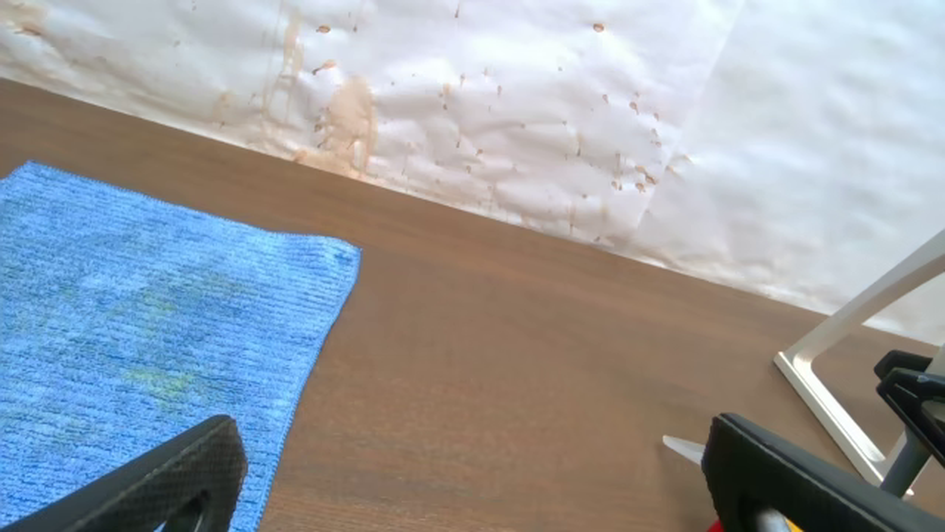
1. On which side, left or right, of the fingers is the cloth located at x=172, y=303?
Left.
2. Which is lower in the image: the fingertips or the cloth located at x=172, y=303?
The fingertips.
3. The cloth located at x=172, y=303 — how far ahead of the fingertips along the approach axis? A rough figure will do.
Approx. 8 inches.
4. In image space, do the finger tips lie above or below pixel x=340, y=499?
Above.
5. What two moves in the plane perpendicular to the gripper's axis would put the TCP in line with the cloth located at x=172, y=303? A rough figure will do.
9 inches to the left, 4 inches down.
